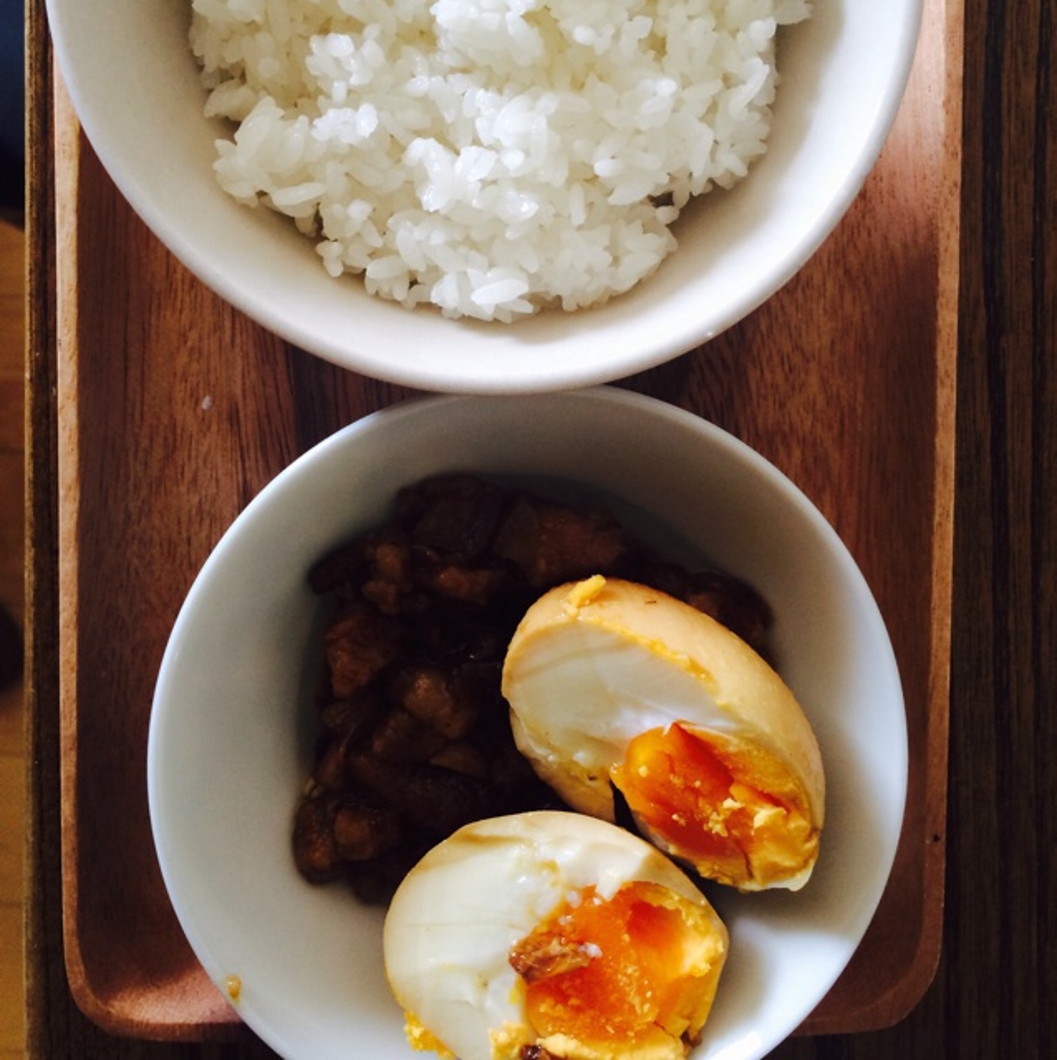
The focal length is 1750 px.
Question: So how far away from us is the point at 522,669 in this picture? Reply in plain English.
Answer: Roughly 26 centimeters.

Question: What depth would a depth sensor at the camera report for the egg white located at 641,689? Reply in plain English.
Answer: That's 25 centimeters.

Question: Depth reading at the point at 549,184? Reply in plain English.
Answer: Close to 26 centimeters.

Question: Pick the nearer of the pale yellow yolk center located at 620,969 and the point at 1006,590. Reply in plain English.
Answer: The pale yellow yolk center located at 620,969 is closest.

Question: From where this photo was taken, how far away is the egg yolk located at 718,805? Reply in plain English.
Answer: About 25 centimeters from the camera.

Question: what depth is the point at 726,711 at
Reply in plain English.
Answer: The depth is 25 centimeters.

